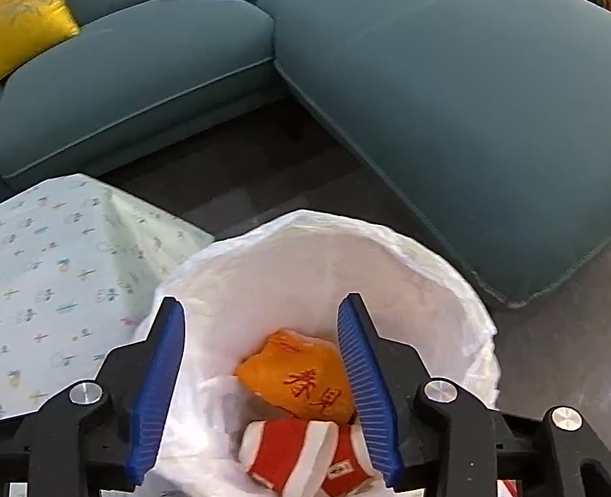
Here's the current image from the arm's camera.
Let me know the depth of the spot at pixel <286, 275>.
[a] 2698 millimetres [b] 393 millimetres [c] 1420 millimetres [d] 747 millimetres
[b]
Is the spot at pixel <380, 103> more in the foreground than the spot at pixel <6, 282>?
[a] Yes [b] No
[b]
Is the spot at pixel <406, 312> less than 1000 millimetres out from the lens?
[a] No [b] Yes
[b]
Less than 2500 millimetres from the camera: is that where the spot at pixel <211, 187> is?
[a] Yes [b] No
[a]
Which is closer to the camera if you compare the spot at pixel <300, 248> and the spot at pixel <96, 229>?
[a] the spot at pixel <300, 248> [b] the spot at pixel <96, 229>
[a]
Determine the distance from the spot at pixel <6, 282> to the spot at pixel <300, 248>.
[a] 326 millimetres [b] 699 millimetres
[a]
